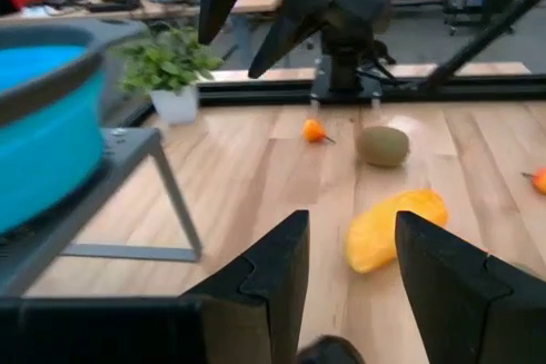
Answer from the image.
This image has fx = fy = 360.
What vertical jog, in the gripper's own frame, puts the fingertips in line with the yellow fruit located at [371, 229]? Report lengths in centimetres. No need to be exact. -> down by 12
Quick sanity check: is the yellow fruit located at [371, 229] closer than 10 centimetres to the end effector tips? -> No.
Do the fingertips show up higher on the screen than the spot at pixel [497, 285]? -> Yes.
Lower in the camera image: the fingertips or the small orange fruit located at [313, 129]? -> The fingertips.
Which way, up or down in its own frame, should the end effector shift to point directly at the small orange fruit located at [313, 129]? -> down
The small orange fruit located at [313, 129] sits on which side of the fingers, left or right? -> left
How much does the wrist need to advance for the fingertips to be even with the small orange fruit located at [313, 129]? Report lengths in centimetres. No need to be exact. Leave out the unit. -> 43
